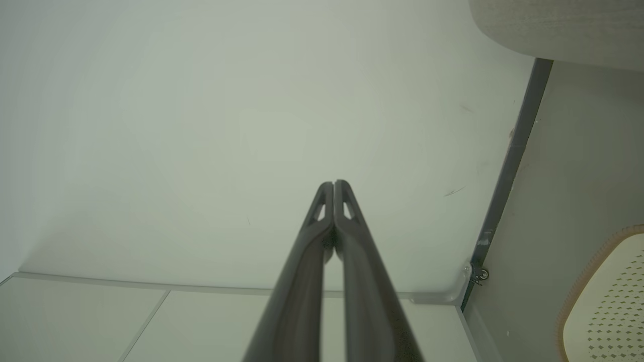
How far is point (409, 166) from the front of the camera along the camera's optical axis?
0.77 meters

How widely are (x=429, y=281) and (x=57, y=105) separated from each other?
1.44 m

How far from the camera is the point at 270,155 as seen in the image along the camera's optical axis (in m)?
0.77

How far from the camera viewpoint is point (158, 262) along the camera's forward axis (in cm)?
106.3

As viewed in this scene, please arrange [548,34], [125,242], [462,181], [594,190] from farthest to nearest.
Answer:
[125,242] → [462,181] → [594,190] → [548,34]

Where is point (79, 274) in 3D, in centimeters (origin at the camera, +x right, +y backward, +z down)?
(-116.0, -114.6, 35.8)

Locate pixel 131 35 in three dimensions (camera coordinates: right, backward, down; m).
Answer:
(-0.474, -0.598, -0.411)

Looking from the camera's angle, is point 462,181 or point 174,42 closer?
point 174,42

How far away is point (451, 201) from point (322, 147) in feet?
1.53

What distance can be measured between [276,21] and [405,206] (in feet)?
2.14

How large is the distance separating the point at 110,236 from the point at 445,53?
133.2 centimetres

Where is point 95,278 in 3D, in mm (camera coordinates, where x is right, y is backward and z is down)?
(-1087, -1156, 380)

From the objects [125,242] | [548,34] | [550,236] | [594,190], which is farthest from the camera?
[125,242]

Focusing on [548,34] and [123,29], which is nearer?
[548,34]

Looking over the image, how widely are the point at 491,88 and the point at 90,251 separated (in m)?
1.60

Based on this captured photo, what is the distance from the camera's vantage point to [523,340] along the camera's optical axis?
725 millimetres

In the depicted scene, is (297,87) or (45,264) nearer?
(297,87)

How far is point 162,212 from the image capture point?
35.85 inches

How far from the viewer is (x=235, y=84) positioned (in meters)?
0.66

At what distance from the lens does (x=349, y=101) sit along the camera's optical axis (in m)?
0.67

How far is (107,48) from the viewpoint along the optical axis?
0.62 metres

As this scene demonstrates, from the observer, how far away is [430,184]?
798 mm

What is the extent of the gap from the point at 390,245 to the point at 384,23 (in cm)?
70.8
